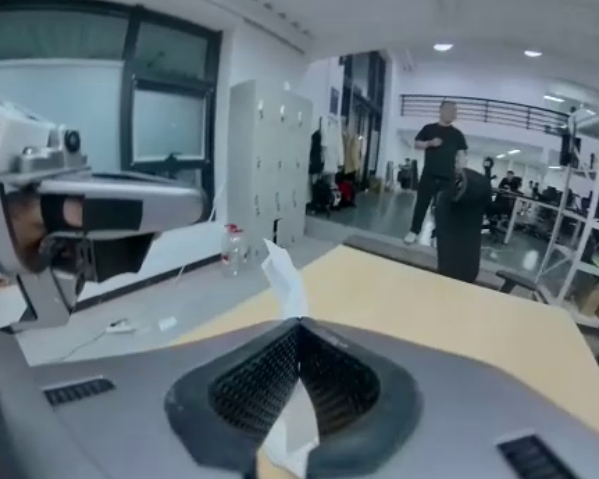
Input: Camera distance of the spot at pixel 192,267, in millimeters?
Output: 2024 millimeters from the camera.
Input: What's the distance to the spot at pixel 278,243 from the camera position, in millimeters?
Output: I'd say 2342 millimeters.
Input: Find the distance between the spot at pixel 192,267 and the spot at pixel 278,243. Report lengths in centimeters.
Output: About 94.4 centimeters.
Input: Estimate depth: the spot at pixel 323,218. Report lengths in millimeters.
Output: It's about 2995 millimeters away.
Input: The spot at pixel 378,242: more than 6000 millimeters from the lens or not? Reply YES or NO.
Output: NO
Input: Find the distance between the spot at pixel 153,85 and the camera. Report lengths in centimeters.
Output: Roughly 140.0 centimeters from the viewpoint.
